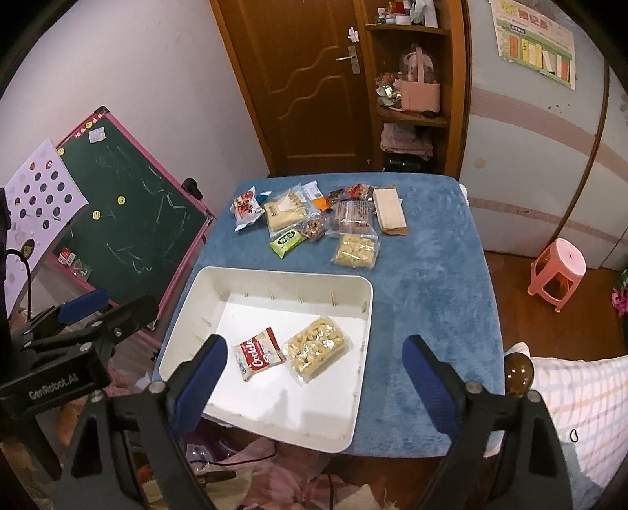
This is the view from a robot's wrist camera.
Camera distance of the surface at (232, 100)? Give it in millimetres. Approximately 1237 millimetres
Could you tell me how far apart the surface at (248, 259) and the surface at (406, 100) really are? Give it in millimetres. Approximately 929 millimetres
depth from camera for the surface at (404, 152)
Give it in millimetres. Approximately 1088 millimetres
What distance separates the surface at (181, 131) from the camera? Give it in millimetres. Approximately 952 millimetres
The surface at (406, 100) or the surface at (350, 323), farther from camera? The surface at (406, 100)
Which has more distance from the camera: the surface at (298, 406) or the surface at (248, 259)? The surface at (248, 259)
